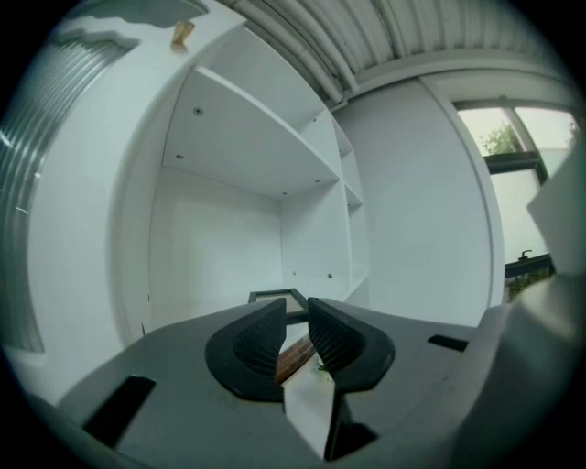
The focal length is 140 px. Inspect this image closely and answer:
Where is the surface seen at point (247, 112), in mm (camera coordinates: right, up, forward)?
(-65, 163, 144)

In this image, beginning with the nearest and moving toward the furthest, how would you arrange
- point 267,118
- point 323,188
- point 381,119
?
point 267,118 → point 323,188 → point 381,119

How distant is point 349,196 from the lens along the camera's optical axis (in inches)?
18.85

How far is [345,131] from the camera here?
0.942 m

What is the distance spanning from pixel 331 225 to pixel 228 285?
0.321 metres

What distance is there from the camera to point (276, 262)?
1.533ft

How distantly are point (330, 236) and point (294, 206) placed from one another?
0.545 feet

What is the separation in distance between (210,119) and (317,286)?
17.28 inches

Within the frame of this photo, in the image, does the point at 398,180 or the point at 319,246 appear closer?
the point at 319,246

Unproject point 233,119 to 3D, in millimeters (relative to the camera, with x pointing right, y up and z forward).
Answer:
(-89, 161, 152)

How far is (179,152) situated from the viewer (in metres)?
0.192

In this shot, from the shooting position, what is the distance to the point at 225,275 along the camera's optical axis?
12.78 inches

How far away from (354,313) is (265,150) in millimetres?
273

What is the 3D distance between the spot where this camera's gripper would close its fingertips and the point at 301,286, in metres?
0.332

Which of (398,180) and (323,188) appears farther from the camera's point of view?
(398,180)

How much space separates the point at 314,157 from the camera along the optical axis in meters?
0.262

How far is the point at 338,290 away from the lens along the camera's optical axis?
1.137 feet

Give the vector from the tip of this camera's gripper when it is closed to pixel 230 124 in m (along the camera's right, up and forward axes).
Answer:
(-0.104, 0.214, 0.049)

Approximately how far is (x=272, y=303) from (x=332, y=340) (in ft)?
0.159

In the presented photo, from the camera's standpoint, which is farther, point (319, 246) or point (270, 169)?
point (319, 246)

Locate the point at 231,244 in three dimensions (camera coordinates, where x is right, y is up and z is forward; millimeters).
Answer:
(-172, -27, 345)

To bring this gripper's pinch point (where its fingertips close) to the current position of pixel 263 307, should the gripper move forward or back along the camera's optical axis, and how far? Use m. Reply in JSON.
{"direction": "back", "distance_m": 0.024}

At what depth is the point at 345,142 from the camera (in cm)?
56.5

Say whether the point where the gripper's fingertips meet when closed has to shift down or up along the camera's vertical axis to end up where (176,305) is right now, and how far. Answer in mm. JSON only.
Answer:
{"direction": "down", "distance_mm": 100}

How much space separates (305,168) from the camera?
11.88 inches

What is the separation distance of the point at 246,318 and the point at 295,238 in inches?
15.04

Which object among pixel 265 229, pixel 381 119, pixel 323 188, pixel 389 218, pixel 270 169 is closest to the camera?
pixel 270 169
